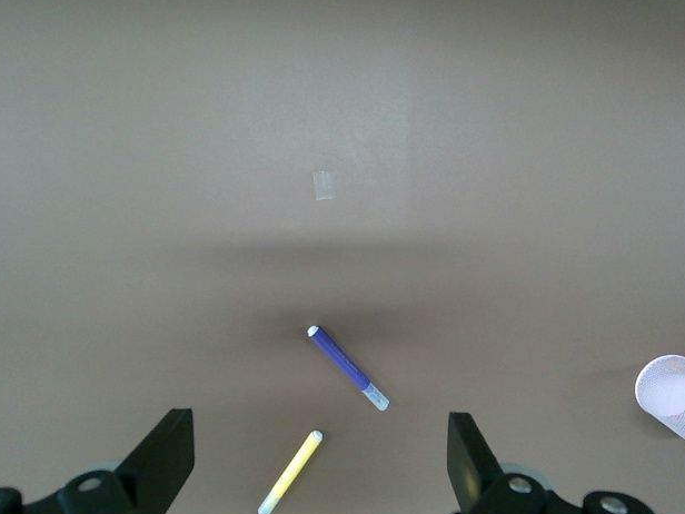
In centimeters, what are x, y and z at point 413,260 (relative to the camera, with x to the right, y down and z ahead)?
(8.1, 0.4, 49.2)

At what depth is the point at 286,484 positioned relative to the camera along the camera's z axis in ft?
1.732

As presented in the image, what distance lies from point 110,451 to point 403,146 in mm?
509

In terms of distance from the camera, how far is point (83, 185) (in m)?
0.477

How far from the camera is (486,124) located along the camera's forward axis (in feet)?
1.530

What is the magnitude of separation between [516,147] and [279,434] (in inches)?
17.18

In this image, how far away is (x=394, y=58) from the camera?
455 millimetres

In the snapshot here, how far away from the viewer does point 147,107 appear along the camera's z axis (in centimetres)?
46.3

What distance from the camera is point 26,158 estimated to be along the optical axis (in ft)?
1.547

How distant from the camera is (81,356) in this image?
0.511 m

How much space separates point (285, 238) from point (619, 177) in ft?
1.256

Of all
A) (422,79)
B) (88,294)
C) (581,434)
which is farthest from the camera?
(581,434)

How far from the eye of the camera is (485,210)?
0.483 meters

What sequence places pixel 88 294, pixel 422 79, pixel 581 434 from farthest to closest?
pixel 581 434
pixel 88 294
pixel 422 79

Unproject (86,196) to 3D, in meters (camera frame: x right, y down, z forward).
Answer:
(-0.284, -0.067, 0.479)

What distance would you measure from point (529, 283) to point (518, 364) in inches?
3.96

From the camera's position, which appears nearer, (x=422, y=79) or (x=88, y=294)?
(x=422, y=79)

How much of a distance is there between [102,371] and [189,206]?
227 millimetres

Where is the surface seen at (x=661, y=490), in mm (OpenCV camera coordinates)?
(411, 300, 545)

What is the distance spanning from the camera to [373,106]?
1.520 feet

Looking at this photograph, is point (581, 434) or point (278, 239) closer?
point (278, 239)

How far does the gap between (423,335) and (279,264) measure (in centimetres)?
18.7

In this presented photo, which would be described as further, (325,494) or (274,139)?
(325,494)
